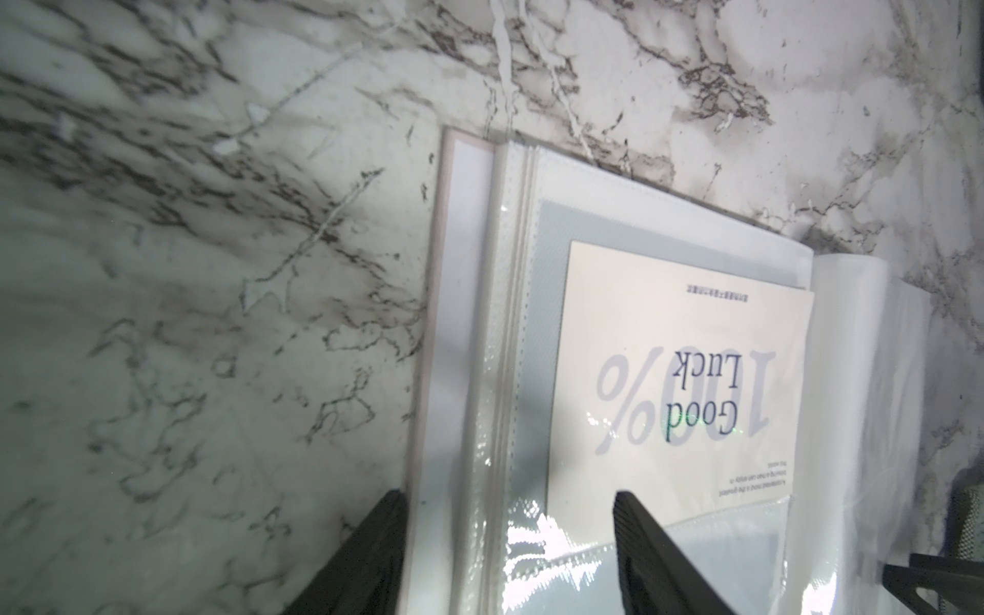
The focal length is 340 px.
the cream card offset from the jaw tips along pointing direction = 41 millimeters.
end effector aim correction toward the cream card = Right: 65 millimeters, up: 7 millimeters.
